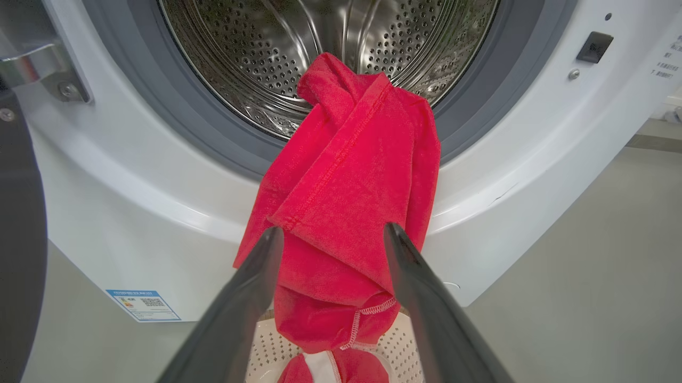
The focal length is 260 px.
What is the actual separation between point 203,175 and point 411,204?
18.4cm

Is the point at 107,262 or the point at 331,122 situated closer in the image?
the point at 331,122

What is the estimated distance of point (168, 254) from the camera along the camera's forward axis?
264mm

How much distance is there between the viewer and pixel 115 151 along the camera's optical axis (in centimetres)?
18.9

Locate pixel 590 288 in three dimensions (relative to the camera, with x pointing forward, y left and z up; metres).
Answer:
(0.534, -0.539, -0.220)

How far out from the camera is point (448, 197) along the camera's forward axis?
0.279 meters

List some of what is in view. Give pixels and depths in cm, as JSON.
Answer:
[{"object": "drum", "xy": [277, 69], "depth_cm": 41.8}]

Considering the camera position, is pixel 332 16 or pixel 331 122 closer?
pixel 331 122

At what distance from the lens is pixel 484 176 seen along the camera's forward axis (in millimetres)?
263

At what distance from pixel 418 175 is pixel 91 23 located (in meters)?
0.244

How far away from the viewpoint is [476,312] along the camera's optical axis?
46.6 centimetres

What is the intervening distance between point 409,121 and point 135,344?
496mm

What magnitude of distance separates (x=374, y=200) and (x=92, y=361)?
0.478m

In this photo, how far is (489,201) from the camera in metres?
0.270

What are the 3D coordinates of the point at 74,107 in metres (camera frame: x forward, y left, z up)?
(0.162, 0.179, 0.053)

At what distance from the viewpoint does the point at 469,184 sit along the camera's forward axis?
26.9cm

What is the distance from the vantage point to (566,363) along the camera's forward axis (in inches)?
16.33

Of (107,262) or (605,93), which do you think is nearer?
(605,93)
